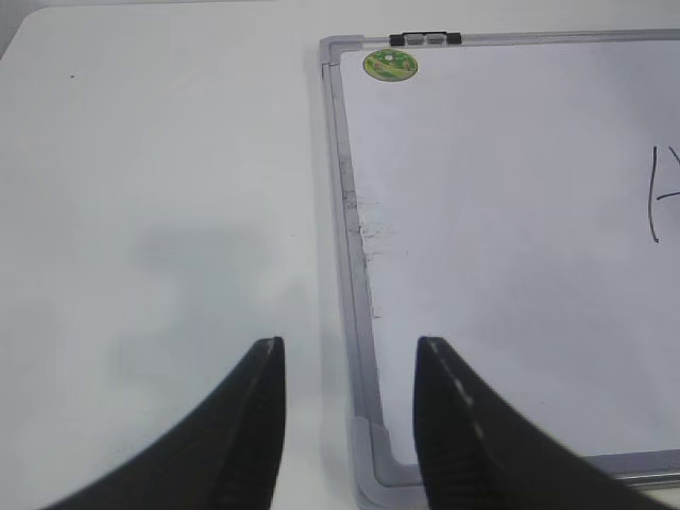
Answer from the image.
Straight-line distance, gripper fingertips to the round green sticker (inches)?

16.7 inches

